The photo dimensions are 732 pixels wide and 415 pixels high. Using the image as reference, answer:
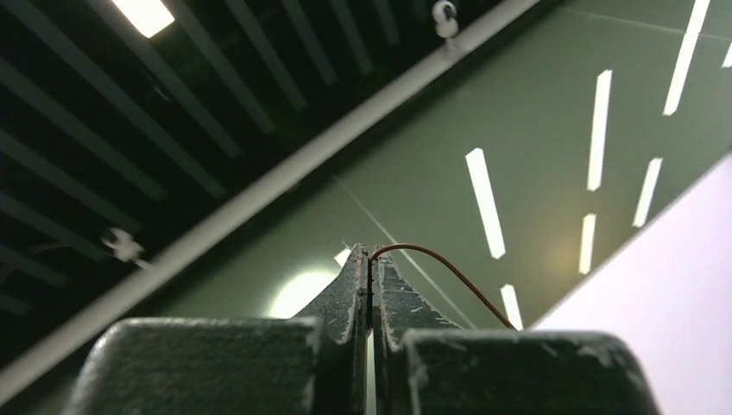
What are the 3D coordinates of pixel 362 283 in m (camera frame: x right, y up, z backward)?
(-0.002, -0.021, -0.102)

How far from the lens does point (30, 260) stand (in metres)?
1.287

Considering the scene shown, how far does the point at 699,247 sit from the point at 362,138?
1.066 metres

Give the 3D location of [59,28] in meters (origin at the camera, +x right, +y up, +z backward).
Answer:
(-0.863, 0.492, -1.018)

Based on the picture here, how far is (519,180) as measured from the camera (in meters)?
1.115

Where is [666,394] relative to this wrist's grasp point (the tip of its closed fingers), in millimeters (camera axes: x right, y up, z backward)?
(472, -280, -441)

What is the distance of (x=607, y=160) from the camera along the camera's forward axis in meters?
1.030

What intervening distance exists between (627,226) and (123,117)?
1491mm

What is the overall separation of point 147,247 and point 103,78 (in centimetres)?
62.9

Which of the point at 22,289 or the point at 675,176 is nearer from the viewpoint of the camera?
the point at 675,176

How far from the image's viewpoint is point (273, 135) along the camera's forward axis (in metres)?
1.442

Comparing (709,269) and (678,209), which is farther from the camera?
(678,209)

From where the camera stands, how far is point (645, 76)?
114.0cm

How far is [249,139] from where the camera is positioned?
1.405 metres

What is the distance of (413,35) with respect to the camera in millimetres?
1494

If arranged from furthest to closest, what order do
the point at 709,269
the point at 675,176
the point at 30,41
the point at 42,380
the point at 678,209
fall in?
1. the point at 42,380
2. the point at 30,41
3. the point at 675,176
4. the point at 678,209
5. the point at 709,269

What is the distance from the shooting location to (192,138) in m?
1.313

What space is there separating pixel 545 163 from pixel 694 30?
0.670 m

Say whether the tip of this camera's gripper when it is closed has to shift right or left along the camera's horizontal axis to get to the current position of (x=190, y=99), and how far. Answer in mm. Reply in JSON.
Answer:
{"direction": "left", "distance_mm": 610}

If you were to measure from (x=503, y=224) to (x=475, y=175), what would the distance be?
0.666 feet

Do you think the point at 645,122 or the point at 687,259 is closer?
the point at 687,259

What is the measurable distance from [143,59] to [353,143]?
2.416 ft

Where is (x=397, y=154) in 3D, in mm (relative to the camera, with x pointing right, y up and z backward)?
(93, 194, -1369)

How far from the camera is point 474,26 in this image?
1510 mm

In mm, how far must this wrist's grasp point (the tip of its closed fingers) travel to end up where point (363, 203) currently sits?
1141

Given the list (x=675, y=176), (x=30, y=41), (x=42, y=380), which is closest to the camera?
(x=675, y=176)

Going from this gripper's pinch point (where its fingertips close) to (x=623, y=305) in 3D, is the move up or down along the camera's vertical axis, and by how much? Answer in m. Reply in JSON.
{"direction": "down", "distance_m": 0.163}
